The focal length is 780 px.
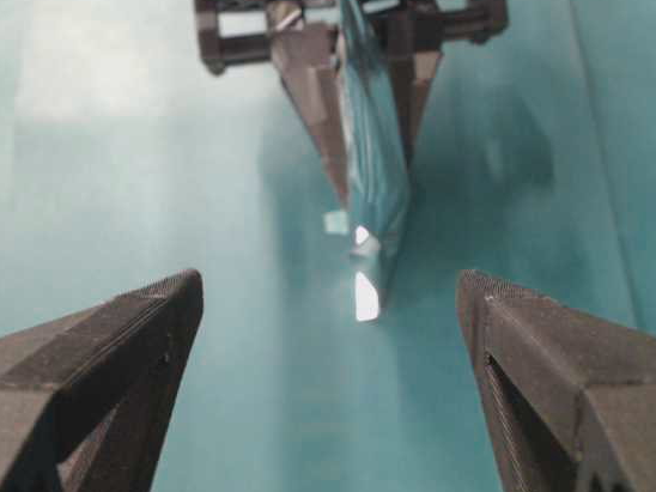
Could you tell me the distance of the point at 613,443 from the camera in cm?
8.0

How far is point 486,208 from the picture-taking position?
1.407 ft

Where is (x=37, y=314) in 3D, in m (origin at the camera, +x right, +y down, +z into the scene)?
(-0.155, 0.036, 0.415)

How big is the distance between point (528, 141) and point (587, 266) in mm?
79

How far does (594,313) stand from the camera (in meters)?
0.406

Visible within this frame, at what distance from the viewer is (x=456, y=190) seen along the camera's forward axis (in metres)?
0.433

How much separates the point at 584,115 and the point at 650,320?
12.4 cm

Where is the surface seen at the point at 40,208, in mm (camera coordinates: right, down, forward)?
(-161, -21, 437)

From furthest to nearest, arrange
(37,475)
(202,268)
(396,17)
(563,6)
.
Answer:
1. (563,6)
2. (202,268)
3. (396,17)
4. (37,475)

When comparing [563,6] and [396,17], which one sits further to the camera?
[563,6]

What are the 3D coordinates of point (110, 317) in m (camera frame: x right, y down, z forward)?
(-0.034, 0.011, 0.121)

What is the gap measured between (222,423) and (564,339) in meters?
0.309

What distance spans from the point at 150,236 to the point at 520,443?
0.335 meters

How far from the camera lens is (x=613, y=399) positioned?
86 millimetres

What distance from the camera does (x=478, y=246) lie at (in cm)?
42.1

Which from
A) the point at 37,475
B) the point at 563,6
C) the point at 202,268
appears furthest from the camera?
the point at 563,6

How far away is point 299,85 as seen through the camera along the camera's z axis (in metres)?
0.372

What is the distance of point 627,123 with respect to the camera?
1.460ft

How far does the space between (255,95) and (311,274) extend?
116 mm

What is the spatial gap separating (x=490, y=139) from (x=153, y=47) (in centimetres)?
20.8

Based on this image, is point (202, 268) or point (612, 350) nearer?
point (612, 350)

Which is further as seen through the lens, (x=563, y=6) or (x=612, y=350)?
(x=563, y=6)

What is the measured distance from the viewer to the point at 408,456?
1.258ft
